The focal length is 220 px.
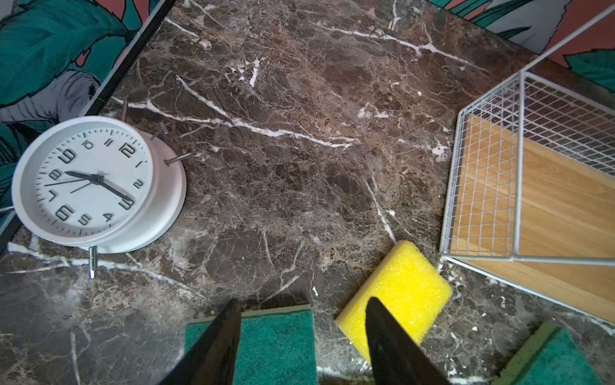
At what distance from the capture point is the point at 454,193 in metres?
0.274

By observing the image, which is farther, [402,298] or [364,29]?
[364,29]

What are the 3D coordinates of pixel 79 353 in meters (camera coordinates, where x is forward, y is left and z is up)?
(0.190, 0.195, -0.139)

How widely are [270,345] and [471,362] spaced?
226mm

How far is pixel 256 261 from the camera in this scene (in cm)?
22.9

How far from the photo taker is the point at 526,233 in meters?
0.272

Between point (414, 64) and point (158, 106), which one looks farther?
point (414, 64)

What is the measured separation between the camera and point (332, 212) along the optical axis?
0.254m

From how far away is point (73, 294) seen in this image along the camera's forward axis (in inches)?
7.86

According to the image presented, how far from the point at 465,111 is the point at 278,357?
0.369m

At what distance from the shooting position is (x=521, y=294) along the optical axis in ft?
0.875

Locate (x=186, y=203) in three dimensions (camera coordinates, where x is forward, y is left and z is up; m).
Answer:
(0.232, 0.123, -0.018)

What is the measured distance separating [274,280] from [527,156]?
0.376m

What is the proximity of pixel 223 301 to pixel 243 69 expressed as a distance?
257mm

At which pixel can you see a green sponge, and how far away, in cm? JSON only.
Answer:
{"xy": [276, 343], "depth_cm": 19.6}

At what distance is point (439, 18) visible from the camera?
355mm

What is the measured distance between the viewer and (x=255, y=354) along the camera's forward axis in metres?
0.192

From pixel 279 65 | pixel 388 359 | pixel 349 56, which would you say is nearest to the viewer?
pixel 388 359

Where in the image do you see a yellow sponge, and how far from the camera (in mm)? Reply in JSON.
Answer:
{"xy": [399, 286], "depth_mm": 225}
